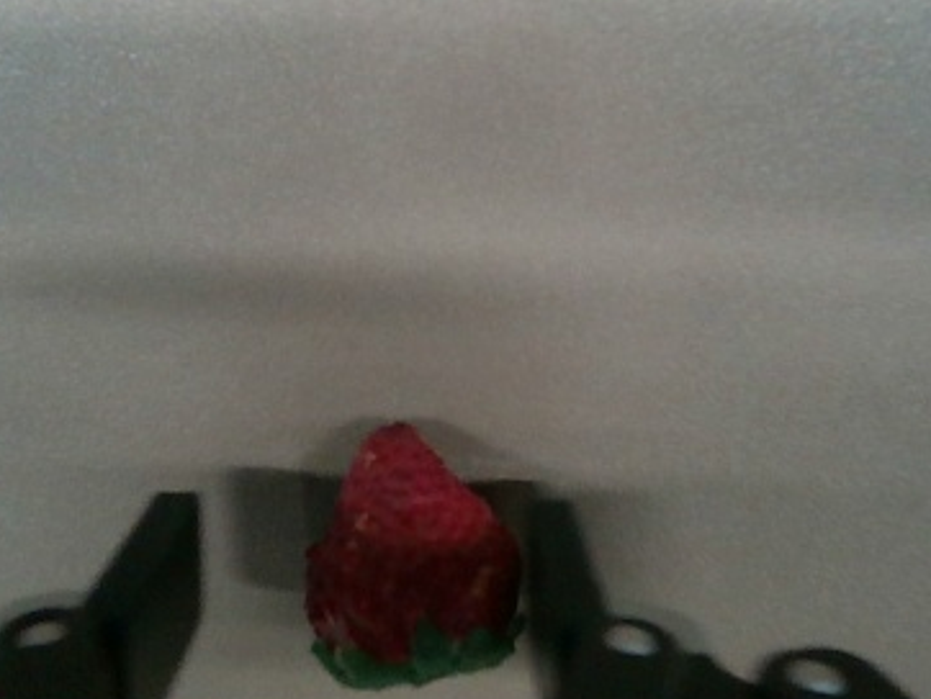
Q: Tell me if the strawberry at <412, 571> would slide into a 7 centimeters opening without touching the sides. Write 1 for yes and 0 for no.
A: 1
